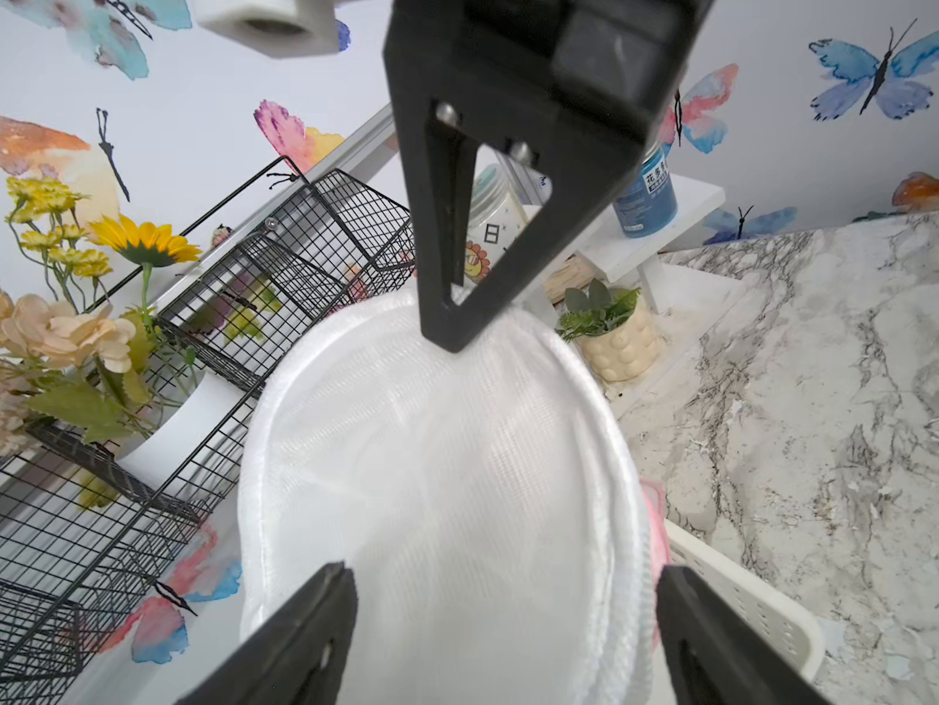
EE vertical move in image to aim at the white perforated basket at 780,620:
Down.
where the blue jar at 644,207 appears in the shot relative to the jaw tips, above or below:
Above.
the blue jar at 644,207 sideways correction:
6.1 inches right.
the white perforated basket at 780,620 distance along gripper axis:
3.7 inches.
